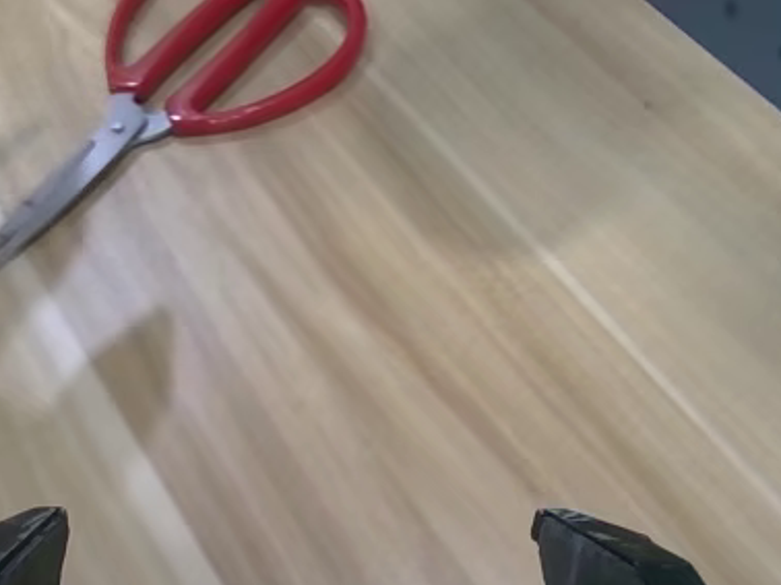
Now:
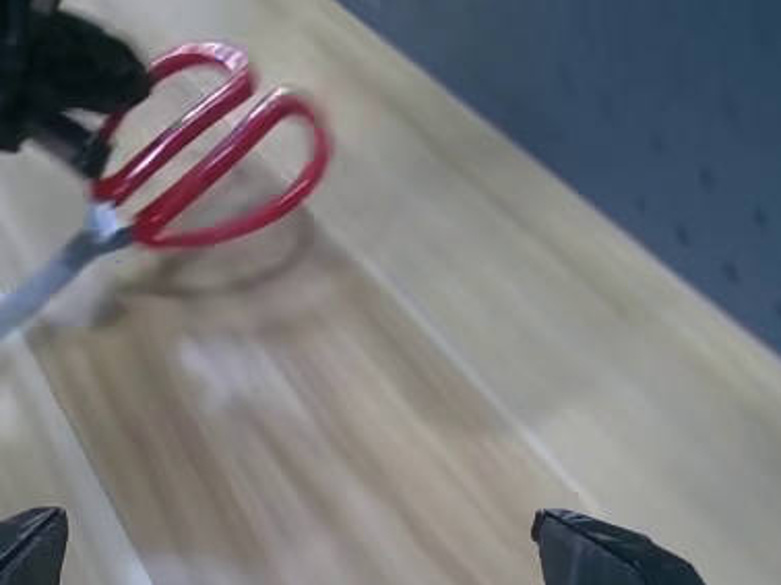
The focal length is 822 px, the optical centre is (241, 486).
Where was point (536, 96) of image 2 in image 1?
out of view
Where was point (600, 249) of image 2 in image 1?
[633, 35]
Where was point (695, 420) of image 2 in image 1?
[739, 234]
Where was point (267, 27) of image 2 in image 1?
out of view
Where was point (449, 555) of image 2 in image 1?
[464, 397]
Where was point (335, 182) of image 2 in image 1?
out of view
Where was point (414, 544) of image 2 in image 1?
[425, 387]
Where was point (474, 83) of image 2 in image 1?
out of view
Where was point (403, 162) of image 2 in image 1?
out of view
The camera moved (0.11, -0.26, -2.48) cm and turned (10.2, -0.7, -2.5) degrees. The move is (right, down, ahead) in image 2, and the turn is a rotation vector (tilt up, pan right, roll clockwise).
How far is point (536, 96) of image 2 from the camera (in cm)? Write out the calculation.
Match in image 1: out of view, so can't triangulate
Estimated depth ≈ 34.8 cm
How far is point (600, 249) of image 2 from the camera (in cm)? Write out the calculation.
Match in image 1: (633, 35)
Lens distortion: small
With the camera's turn undone = (633, 35) rotated by (-10.2, 0.7, 2.5) degrees = (631, 224)
Parallax in x = 631 − 600 = 31 px
Pixels from centre = 631 − 241 = 390 px
Depth = (focal length × move right − pixels from centre × move ahead) ÷ parallax = (822 × 0.11 − 390 × (-2.48)) ÷ 31 = (90.42 − (-967.2)) ÷ 31 = 1057.62 ÷ 31 = 34.1 cm
